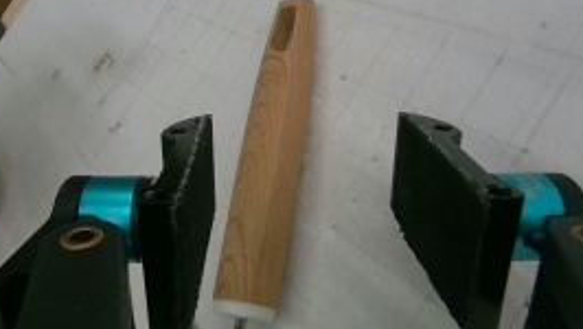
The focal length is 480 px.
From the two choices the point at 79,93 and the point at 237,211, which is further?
the point at 79,93

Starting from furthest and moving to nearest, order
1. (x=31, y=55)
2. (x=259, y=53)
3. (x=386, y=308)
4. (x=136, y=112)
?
(x=31, y=55) → (x=136, y=112) → (x=259, y=53) → (x=386, y=308)

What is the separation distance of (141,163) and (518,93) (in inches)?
6.35

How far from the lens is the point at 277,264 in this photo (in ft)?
0.505

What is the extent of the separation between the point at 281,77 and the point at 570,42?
3.57 inches

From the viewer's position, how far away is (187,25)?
244 mm

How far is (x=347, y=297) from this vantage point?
14.8 cm

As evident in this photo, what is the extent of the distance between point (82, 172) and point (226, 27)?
10.9 centimetres

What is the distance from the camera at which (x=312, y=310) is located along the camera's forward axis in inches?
6.02

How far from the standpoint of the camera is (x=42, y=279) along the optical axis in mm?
58

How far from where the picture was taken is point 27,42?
1.154ft

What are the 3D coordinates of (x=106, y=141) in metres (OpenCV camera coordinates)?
(-0.098, -0.012, 0.246)

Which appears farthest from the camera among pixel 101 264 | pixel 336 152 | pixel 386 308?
pixel 336 152

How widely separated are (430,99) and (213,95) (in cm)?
9.9

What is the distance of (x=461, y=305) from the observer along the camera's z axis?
0.080 metres

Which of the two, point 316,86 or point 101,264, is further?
point 316,86

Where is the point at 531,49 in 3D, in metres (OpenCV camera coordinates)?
(0.071, -0.034, 0.144)

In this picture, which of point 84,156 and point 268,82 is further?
point 84,156

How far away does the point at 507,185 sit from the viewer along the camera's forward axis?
0.073m

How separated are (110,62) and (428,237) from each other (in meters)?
0.237

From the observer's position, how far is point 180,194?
0.076m

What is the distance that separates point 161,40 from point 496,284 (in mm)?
221

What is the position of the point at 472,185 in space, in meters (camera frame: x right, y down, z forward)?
(0.027, 0.003, 0.075)
